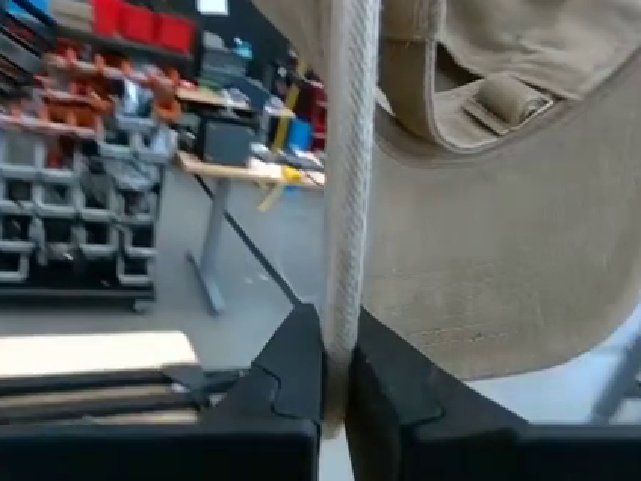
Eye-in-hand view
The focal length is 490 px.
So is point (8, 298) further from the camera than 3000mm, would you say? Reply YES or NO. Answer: NO.
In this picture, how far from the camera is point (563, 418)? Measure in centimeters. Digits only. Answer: 248.8
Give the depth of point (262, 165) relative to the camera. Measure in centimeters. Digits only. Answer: 244.0
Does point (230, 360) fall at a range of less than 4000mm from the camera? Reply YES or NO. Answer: YES.
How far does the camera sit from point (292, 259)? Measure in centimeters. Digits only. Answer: 343.6
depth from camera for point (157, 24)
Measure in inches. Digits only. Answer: 77.5
